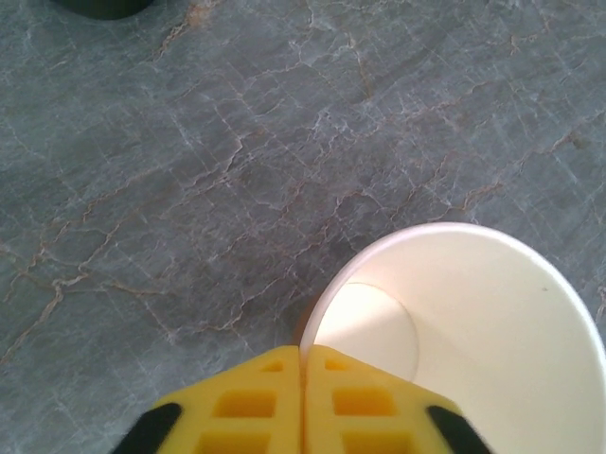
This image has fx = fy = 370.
Question: I'm wondering how far the thin cup wall at (473, 322) is from the spot at pixel (169, 39). (Unit: cm)
Answer: 19.3 cm

Question: What is the distance between the camera and the spot at pixel (37, 338)? (Unit: cm)
Answer: 15.7 cm

Question: Determine the distance from the spot at pixel (183, 382) to the spot at pixel (401, 339). (Unit: cm)
Answer: 10.1 cm

Question: Estimate how far from the lens the thin cup wall at (473, 322) is. (Unit: cm)
Answer: 13.5 cm

Question: Guess how far the spot at pixel (183, 382) is from the lens. (Unit: cm)
Answer: 16.6 cm

Question: How far into the scene is the spot at pixel (330, 194), counting from the camera? (Unit: cm)
Answer: 19.4 cm

Question: How much distance separates the camera from the spot at pixel (530, 389)? (Unit: cm)
Answer: 11.6 cm

